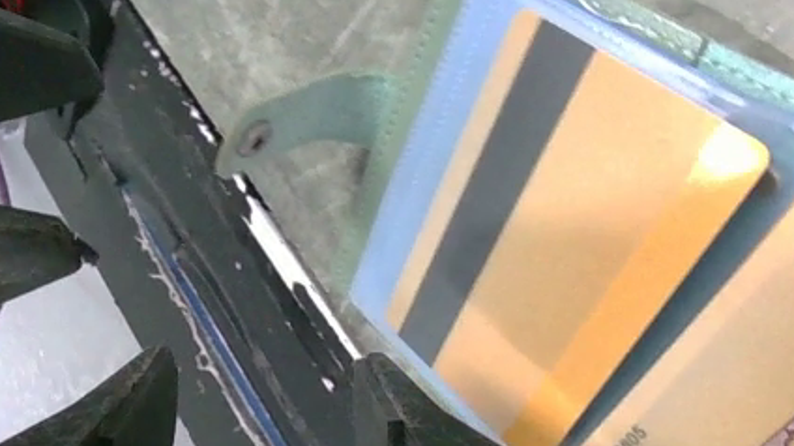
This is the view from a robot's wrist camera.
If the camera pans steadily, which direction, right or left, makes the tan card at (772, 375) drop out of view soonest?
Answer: left
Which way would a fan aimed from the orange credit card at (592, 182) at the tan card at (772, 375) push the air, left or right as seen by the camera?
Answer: right
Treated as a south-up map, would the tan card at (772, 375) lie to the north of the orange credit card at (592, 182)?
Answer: yes
